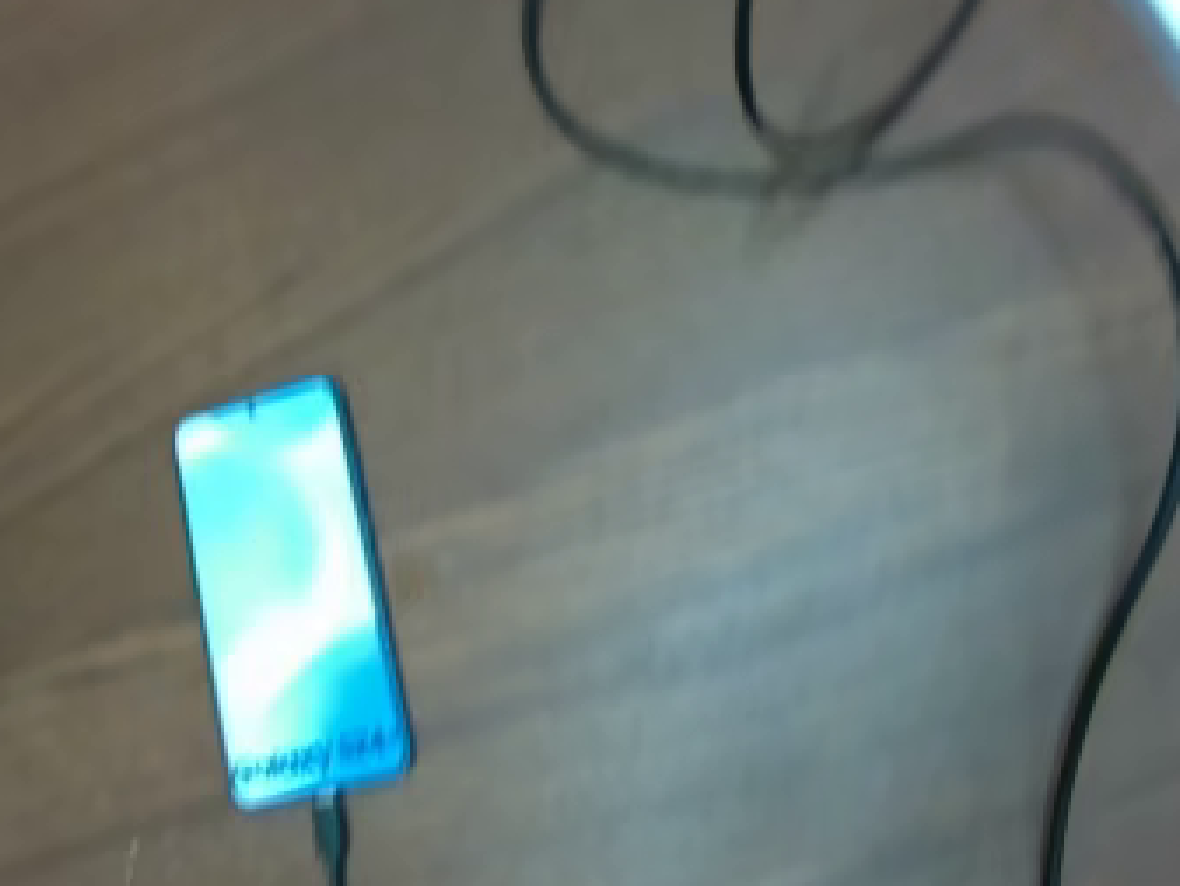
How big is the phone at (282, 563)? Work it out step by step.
Real size ≈ 15.7 cm
Edges: (251, 396), (325, 789)
Size in the image = sqrt((325 - 251)^2 + (789 - 396)^2) = 400 px
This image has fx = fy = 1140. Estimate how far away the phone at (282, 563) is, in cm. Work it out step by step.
Depth = focal length * real size / size in the image = 1140 * 15.7 / 400 = 44.7 cm
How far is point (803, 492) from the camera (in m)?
0.404
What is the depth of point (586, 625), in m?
0.418
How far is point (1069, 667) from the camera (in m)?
0.374
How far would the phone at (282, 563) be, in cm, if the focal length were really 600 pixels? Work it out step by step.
Depth = focal length * real size / size in the image = 600 * 15.7 / 400 = 23.6 cm
